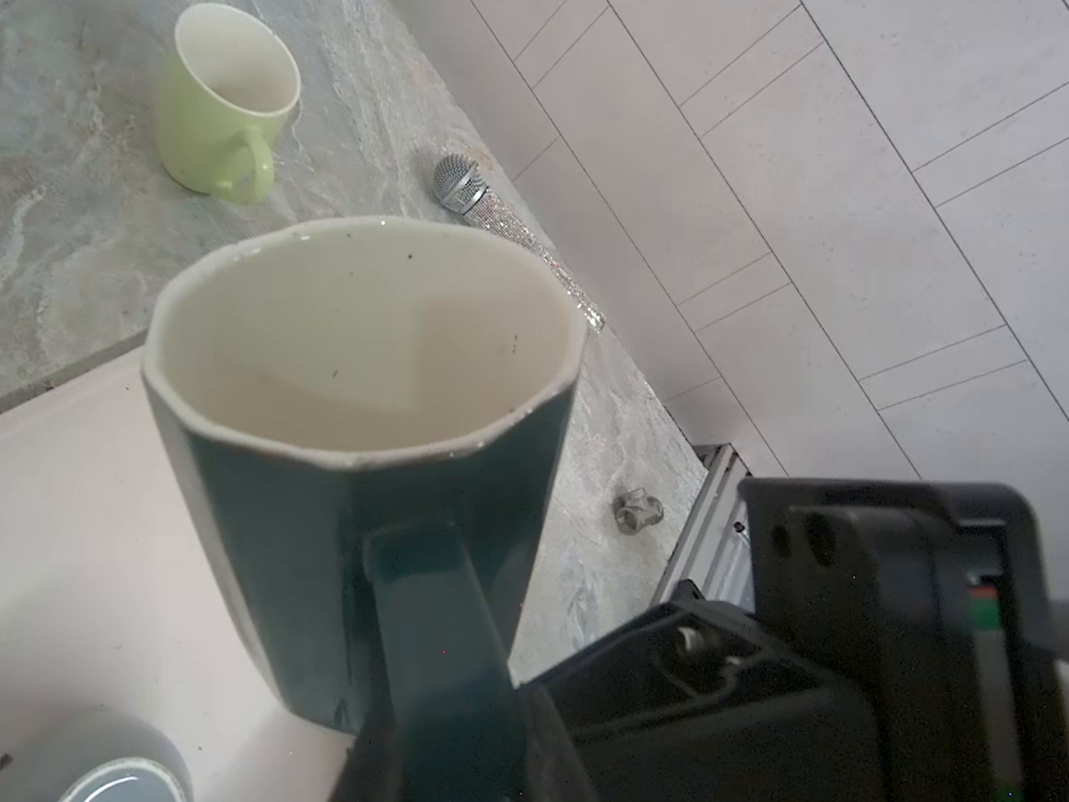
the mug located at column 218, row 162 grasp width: 8.7 centimetres
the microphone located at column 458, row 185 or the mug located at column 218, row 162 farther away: The microphone
